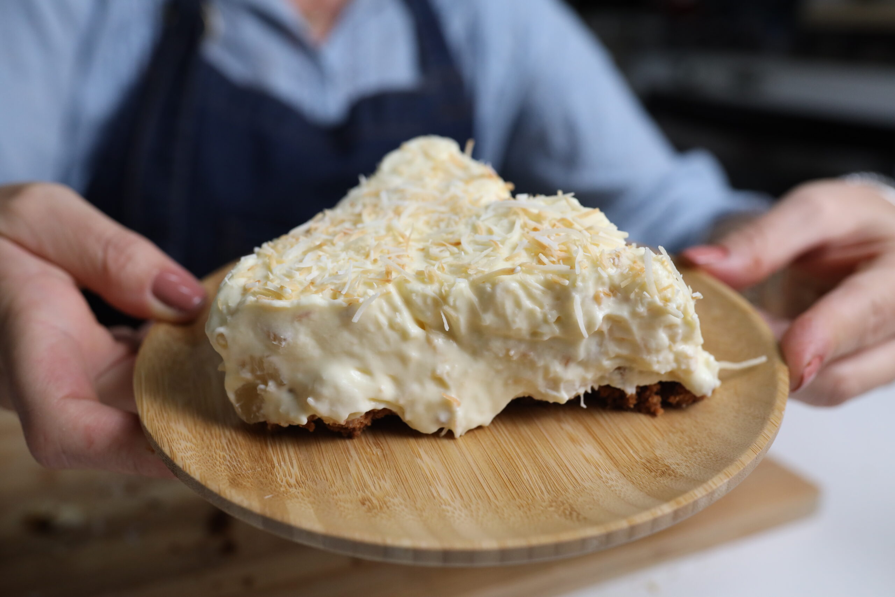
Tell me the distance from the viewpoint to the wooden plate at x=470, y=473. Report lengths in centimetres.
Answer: About 29.1 cm
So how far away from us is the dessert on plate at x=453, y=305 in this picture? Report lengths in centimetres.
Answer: About 30.0 cm
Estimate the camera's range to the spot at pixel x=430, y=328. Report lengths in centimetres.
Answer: About 30.5 cm
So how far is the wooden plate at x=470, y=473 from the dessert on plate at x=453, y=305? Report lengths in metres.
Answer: About 0.048 m
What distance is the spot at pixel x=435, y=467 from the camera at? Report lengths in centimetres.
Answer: About 29.4 cm
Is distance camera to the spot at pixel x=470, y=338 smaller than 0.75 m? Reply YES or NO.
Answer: YES
